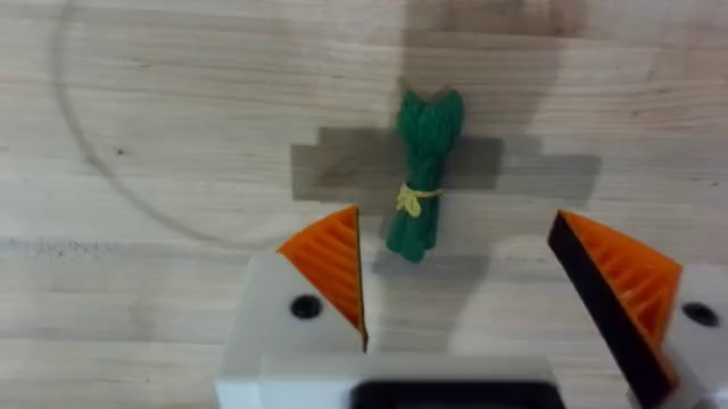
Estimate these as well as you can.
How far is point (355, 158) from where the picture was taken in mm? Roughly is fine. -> 245 mm
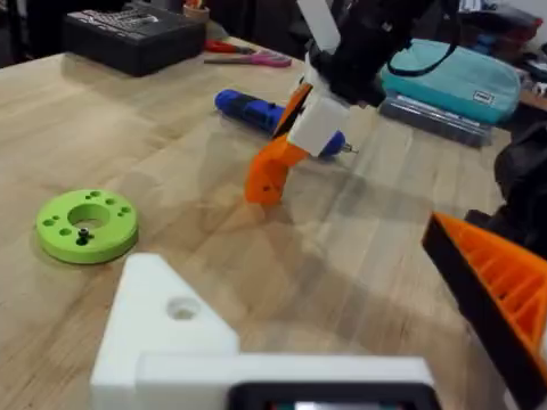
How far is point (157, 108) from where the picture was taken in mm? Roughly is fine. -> 617 mm
